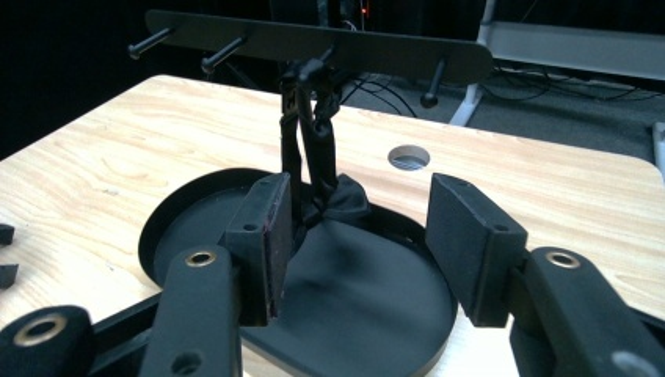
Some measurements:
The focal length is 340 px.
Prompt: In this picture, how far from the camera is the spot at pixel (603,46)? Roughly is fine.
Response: 125 centimetres, roughly.

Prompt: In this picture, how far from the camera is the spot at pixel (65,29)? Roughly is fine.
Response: 96 centimetres, roughly.

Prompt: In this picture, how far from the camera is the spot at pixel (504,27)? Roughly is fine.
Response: 135 centimetres, roughly.

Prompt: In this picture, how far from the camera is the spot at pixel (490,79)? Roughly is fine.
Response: 178 centimetres, roughly.

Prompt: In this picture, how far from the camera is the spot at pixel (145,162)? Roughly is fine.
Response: 46 centimetres, roughly.

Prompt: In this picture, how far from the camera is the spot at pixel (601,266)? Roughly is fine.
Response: 28 centimetres, roughly.

